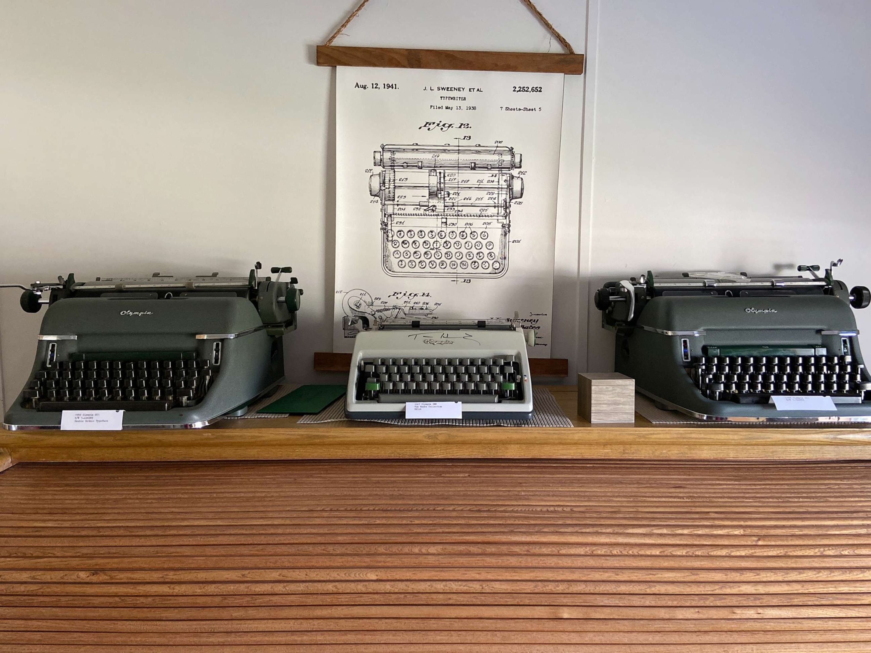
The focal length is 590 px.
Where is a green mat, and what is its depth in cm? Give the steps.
Location: (306, 400)
Endpoints: (257, 411), (344, 391)
Size in the image = sqrt((344 - 257)^2 + (411 - 391)^2) = 89 px
Real size ≈ 16.4 cm
Depth = focal length * real size / size in the image = 590 * 16.4 / 89 = 108.7 cm
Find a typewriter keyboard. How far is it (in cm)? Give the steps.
Location: (121, 382)
Endpoints: (25, 389), (213, 377)
Size in the image = sqrt((213 - 25)^2 + (389 - 377)^2) = 188 px
Real size ≈ 30.0 cm
Depth = focal length * real size / size in the image = 590 * 30.0 / 188 = 94.1 cm
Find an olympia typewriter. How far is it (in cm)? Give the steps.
Location: (441, 368)
Endpoints: (352, 370), (528, 366)
Size in the image = sqrt((528 - 352)^2 + (370 - 366)^2) = 176 px
Real size ≈ 29.6 cm
Depth = focal length * real size / size in the image = 590 * 29.6 / 176 = 99.2 cm
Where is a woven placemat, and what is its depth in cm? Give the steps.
Location: (537, 419)
Endpoints: (300, 419), (564, 413)
Size in the image = sqrt((564 - 300)^2 + (419 - 413)^2) = 264 px
Real size ≈ 45.4 cm
Depth = focal length * real size / size in the image = 590 * 45.4 / 264 = 101.5 cm
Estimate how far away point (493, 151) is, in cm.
123.8
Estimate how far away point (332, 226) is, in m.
1.253
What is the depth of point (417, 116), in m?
1.227
